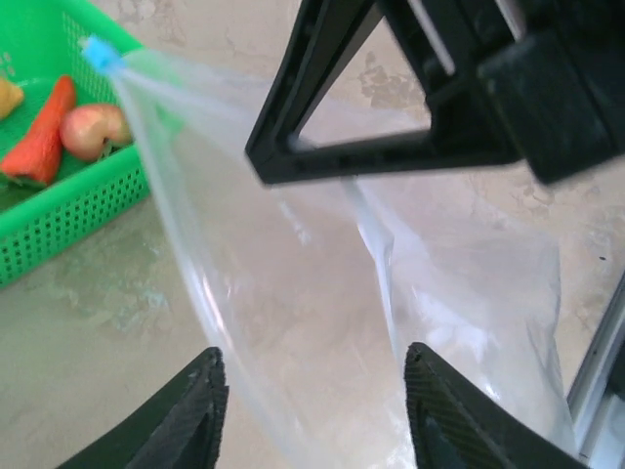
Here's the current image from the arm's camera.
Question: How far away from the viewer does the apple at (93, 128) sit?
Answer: about 12.6 inches

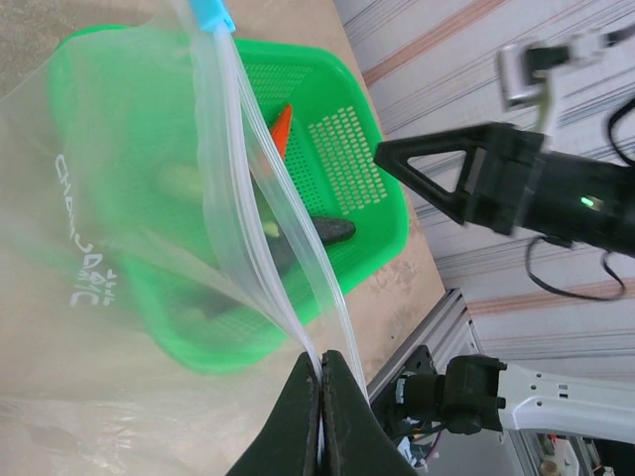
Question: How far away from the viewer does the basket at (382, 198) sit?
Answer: about 20.5 inches

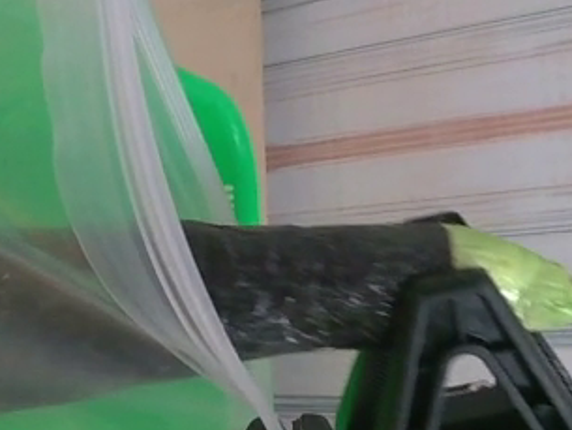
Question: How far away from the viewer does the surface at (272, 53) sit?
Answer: about 36.3 inches

